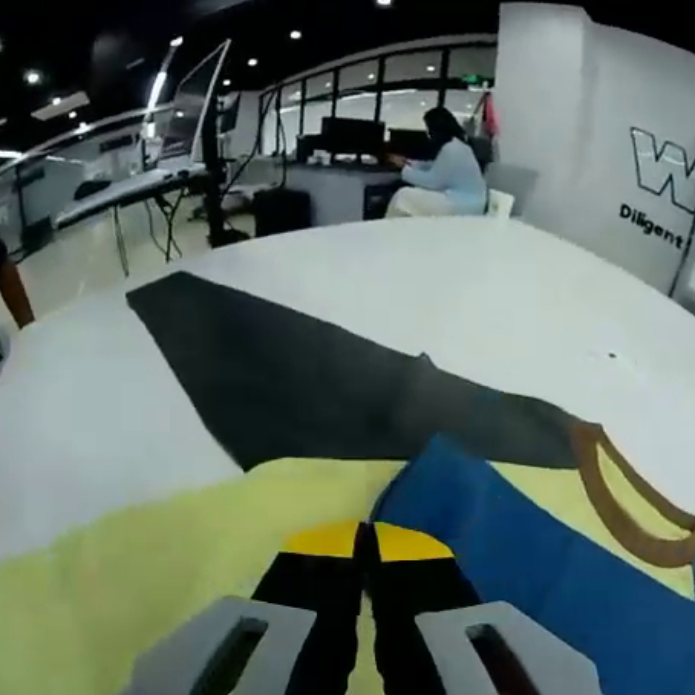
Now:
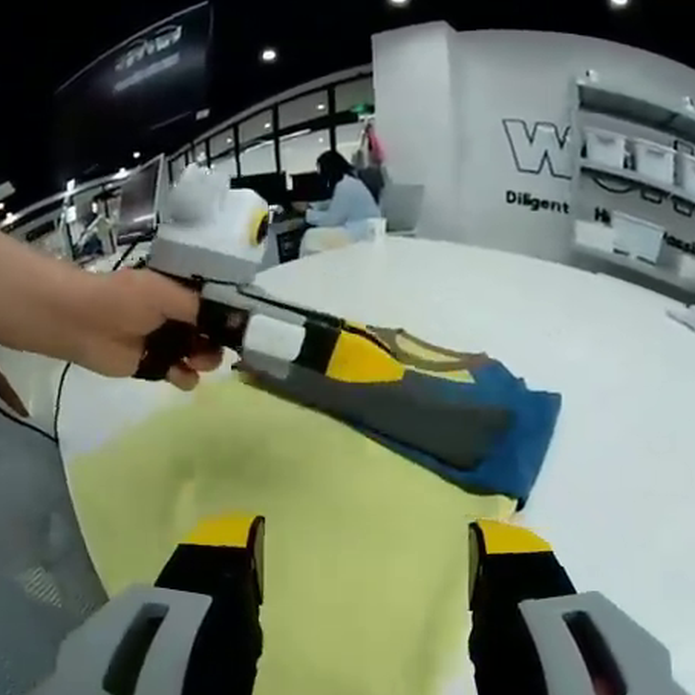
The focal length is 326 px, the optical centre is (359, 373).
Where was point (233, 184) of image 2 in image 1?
[325, 123]
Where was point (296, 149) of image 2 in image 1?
[398, 106]
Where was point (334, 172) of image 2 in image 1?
[442, 132]
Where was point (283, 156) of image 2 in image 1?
[384, 109]
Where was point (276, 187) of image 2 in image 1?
[372, 136]
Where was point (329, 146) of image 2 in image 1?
[438, 105]
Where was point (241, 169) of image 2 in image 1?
[335, 110]
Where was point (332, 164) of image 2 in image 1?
[441, 123]
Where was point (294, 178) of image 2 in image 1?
[393, 132]
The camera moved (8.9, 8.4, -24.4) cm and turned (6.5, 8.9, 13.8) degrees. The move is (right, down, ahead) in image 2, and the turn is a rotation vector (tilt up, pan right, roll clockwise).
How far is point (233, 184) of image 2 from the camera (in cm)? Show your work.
Same point in image 1: (325, 123)
Lens distortion: too large to triangulate
Depth ≈ 233.8 cm
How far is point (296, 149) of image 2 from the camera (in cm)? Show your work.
Same point in image 1: (398, 106)
Lens distortion: too large to triangulate
Depth ≈ 345.5 cm
